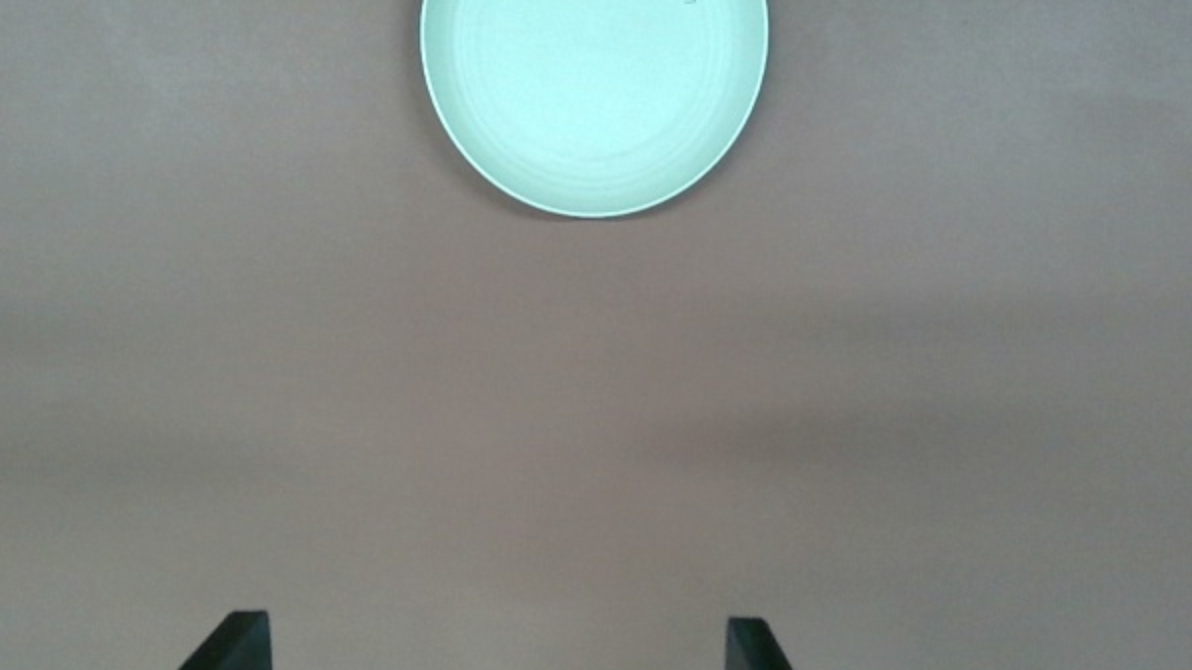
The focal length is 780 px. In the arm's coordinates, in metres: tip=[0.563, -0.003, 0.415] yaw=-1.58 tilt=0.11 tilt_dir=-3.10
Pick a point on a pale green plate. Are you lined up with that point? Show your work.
Pale green plate: at (595, 39)
Where the gripper would land: (532, 305)
Error right in the image ≈ 0.045 m
Error up in the image ≈ 0.181 m
Image right, in the arm's axes = (cos(yaw), sin(yaw)) = (cos(-1.58), sin(-1.58)) = (-0.009, -1.000)
Image up, in the arm's axes = (-sin(yaw), cos(yaw)) = (1.000, -0.009)
Move = error right × image right + error up × image up = 0.045 × (-0.009, -1.000) + 0.181 × (1.000, -0.009) = (0.181, -0.047) m
Target = tip + move = (0.563, -0.003) + (0.181, -0.047) = (0.744, -0.050) m
Length of the move = √(0.181² + (-0.047)²) = 0.187 m
Lined up (within 0.02 m)? 0.187 ≥ 0.02, so no
